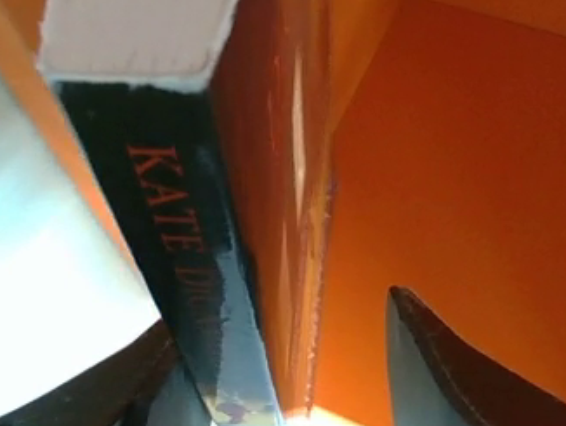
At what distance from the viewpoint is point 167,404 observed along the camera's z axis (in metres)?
0.098

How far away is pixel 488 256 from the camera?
0.296 metres

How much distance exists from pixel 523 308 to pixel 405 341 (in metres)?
0.180

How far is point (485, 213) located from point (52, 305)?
198mm

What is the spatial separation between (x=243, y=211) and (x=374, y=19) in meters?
0.276

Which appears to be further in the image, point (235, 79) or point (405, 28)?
point (405, 28)

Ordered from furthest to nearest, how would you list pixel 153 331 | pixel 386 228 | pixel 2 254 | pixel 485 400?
pixel 386 228 > pixel 2 254 > pixel 153 331 > pixel 485 400

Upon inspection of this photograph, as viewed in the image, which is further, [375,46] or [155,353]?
[375,46]

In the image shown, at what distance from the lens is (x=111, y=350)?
224mm

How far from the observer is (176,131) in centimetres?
6.1

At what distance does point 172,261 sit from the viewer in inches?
3.17

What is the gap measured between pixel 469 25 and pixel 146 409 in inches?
12.71

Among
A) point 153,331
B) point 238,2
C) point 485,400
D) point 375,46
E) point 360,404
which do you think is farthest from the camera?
point 375,46

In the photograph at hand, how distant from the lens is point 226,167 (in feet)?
0.217

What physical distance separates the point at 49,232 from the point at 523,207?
8.45 inches

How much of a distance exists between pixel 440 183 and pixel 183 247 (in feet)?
0.830

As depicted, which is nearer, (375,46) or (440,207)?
(440,207)

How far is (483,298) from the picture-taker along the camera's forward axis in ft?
0.942

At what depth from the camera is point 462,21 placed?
1.183 ft

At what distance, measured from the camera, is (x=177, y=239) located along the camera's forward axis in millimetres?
76

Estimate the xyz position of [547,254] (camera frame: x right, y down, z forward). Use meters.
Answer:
(0.116, 0.018, 0.293)

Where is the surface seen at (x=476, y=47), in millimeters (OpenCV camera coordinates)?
(101, -86, 352)

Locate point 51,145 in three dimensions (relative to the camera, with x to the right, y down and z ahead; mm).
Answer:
(-53, -16, 157)
